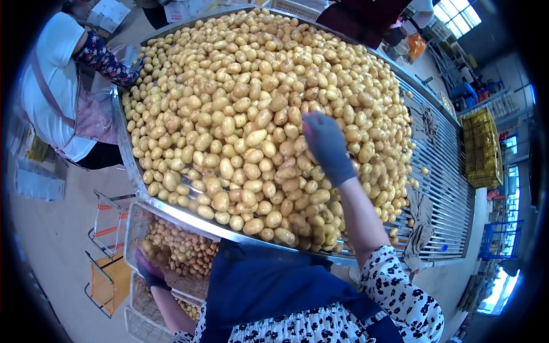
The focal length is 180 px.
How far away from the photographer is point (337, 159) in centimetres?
32.2

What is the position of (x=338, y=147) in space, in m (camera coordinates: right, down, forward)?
(0.124, -0.038, 0.327)

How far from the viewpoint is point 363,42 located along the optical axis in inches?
25.33

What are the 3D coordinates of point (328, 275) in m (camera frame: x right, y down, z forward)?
(0.095, 0.192, 0.258)

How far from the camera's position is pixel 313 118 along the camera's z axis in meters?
0.351

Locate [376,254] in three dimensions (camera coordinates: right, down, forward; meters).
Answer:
(0.192, 0.165, 0.260)

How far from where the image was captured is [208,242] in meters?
0.848

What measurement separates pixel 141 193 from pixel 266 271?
43.5 cm

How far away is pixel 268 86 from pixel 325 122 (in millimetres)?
216

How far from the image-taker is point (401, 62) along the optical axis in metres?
2.059

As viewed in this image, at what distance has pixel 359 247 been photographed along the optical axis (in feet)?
1.016

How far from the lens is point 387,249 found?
261mm

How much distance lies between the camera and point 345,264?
1.524 ft

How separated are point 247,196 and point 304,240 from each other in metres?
0.220

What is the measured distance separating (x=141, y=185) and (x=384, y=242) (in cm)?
65.7

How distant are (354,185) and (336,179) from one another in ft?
0.125

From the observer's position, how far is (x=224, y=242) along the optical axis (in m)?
0.467
